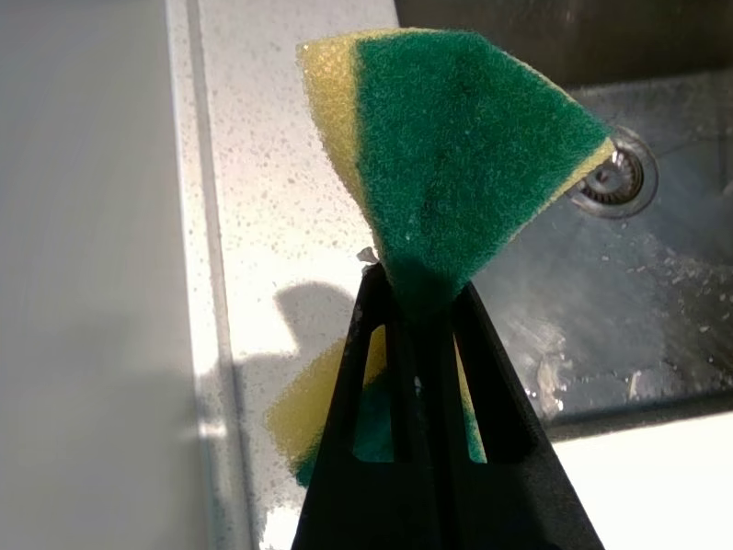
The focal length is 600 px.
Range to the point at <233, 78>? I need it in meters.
0.468 meters

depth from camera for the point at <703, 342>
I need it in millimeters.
624 millimeters

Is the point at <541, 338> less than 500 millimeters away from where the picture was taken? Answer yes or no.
no

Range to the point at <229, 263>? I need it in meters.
0.417 meters

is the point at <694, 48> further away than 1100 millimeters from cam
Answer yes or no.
no

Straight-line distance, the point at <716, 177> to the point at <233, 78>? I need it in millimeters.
547 millimeters

